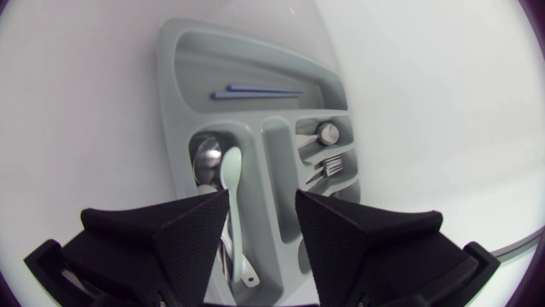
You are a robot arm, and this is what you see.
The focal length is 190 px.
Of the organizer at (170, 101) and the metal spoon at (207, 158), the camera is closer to the organizer.
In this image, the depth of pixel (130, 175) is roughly 11 cm.
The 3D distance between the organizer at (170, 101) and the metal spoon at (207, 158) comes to 5 cm.
